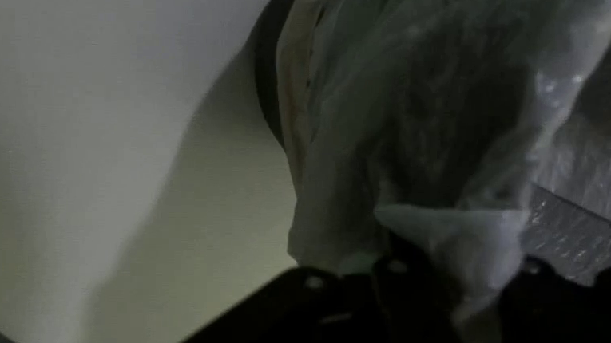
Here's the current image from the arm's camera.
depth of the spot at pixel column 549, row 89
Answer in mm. Approximately 110 millimetres.
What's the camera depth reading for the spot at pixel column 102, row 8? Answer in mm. Approximately 356 millimetres.
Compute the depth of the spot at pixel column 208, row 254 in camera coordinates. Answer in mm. Approximately 459 millimetres.
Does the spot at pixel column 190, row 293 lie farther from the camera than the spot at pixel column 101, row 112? Yes.
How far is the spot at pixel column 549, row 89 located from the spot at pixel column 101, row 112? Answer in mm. Approximately 327 millimetres.
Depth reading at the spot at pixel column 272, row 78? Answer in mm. Approximately 394 millimetres.
